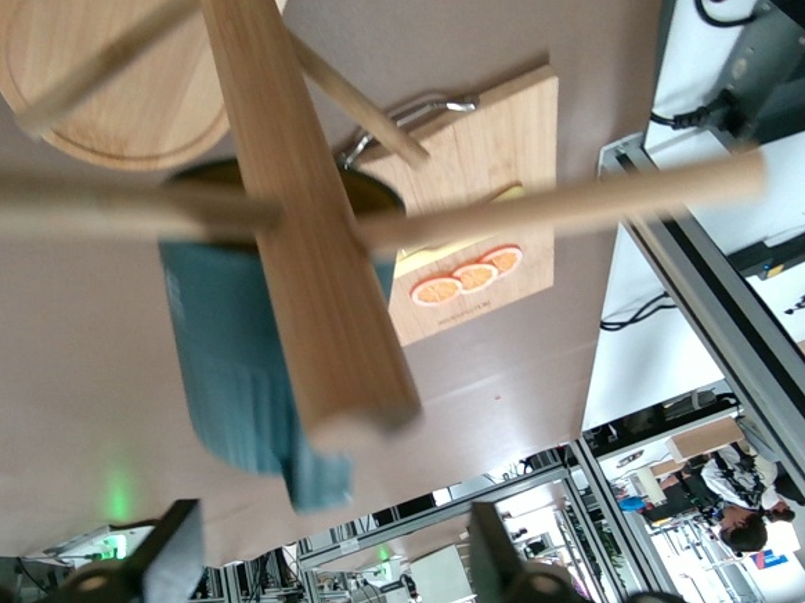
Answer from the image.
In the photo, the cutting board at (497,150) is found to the right of the gripper.
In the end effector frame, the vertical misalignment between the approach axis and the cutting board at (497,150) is 19.2 centimeters up.
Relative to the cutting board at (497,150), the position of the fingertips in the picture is lower.
